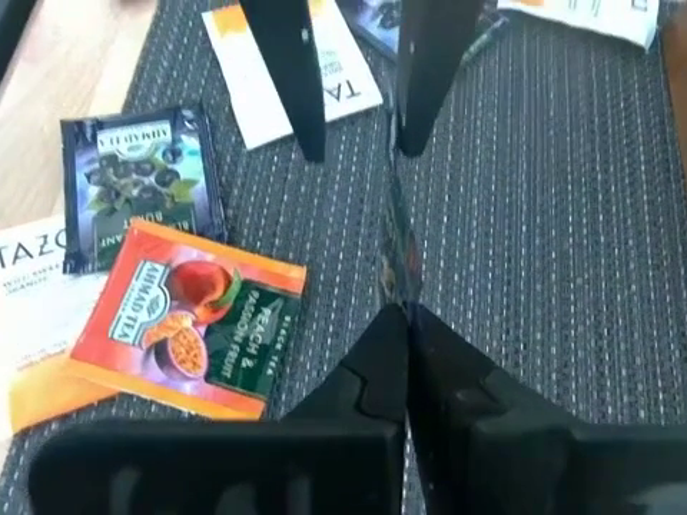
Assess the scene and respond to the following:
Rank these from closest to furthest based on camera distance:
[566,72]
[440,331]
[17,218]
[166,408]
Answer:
1. [440,331]
2. [166,408]
3. [17,218]
4. [566,72]

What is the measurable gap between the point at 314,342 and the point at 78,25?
20.2 centimetres

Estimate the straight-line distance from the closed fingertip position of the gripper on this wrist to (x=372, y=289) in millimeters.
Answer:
88

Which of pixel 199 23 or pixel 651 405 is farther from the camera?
pixel 199 23

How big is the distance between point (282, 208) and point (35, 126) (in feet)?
0.41

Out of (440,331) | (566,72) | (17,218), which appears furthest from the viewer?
(566,72)

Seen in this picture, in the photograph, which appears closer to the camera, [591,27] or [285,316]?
[285,316]

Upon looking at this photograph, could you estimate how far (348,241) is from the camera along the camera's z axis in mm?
204

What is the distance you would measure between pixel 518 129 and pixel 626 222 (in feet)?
0.21

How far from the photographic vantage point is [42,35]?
0.24m

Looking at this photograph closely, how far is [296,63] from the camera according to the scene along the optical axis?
0.09 meters

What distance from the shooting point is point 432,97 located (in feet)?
0.32

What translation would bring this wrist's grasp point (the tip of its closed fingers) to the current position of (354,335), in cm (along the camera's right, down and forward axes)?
(-1.0, 1.3, 8.2)

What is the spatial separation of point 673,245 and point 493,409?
0.640ft

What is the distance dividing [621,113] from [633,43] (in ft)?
0.15

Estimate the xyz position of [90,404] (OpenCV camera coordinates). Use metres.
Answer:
(-0.097, 0.057, 0.183)

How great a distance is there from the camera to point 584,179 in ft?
0.70

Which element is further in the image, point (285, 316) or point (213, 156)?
point (213, 156)

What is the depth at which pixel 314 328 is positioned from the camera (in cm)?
19.2

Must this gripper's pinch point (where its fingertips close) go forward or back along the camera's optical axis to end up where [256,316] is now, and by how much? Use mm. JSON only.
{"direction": "forward", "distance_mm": 81}

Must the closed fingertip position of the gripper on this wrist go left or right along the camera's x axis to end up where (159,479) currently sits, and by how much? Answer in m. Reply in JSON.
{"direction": "left", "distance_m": 0.028}

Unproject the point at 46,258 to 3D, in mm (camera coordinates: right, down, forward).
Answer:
(-125, 0, 200)

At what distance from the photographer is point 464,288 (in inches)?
7.78

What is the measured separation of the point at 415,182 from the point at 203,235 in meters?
0.10

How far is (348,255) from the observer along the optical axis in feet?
0.66

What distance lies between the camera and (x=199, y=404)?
0.589 feet

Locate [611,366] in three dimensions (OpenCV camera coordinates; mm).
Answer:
(110, 45, 187)
